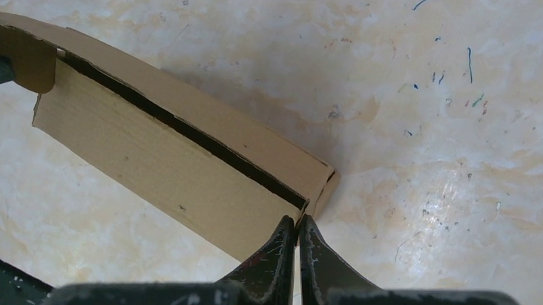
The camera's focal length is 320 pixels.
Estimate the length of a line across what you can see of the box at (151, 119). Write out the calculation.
Real size ≈ 6.9 cm
Edge pixels: (115, 179), (176, 79)
Size in the image = √((176 - 115)² + (179 - 79)²) = 117 px
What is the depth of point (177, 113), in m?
0.156
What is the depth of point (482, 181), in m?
0.233
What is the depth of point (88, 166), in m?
0.301
